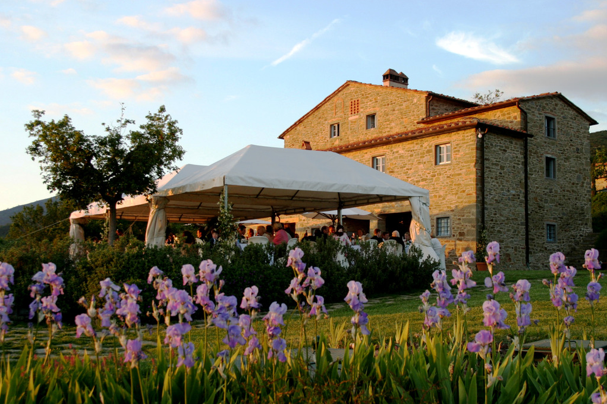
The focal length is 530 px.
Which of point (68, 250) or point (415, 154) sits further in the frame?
point (415, 154)

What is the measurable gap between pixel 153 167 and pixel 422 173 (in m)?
11.8

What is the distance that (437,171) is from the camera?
2038 centimetres

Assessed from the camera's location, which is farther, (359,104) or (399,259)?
(359,104)

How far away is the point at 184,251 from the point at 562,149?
61.9 ft

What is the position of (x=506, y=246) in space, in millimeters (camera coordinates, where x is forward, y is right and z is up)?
(19488, 7449, -1644)

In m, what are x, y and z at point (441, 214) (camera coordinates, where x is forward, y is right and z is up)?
(19.92, 5.17, -0.46)

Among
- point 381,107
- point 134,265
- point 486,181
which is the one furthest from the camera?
point 381,107

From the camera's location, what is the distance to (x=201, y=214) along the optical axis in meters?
16.9

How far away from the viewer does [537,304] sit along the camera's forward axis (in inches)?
282

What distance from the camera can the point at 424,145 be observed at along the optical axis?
2097cm

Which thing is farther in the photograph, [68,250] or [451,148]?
[451,148]

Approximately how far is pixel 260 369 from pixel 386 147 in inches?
804

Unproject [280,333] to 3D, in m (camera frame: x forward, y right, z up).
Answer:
(2.47, -0.11, -0.61)

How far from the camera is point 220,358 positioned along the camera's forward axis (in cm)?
233

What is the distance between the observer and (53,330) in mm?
2654

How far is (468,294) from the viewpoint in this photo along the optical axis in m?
3.06

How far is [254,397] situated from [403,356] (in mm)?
873

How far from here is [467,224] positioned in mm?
18941

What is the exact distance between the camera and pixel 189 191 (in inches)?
410

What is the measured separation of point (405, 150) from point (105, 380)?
20.1 meters

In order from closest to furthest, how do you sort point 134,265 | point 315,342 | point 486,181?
point 315,342
point 134,265
point 486,181

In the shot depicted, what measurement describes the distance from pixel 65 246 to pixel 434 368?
6.55 metres
